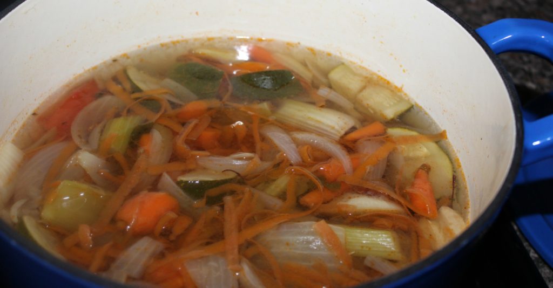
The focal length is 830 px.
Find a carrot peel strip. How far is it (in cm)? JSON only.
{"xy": [333, 242], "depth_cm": 40.2}
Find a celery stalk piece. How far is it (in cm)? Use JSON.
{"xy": [299, 244], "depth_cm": 40.1}
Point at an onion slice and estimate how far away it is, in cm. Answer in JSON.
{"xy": [233, 164], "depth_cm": 44.4}
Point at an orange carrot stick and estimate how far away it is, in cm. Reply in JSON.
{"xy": [231, 235], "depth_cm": 40.0}
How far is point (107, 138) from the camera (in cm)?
45.5
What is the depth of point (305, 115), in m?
0.486
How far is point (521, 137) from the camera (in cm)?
36.0
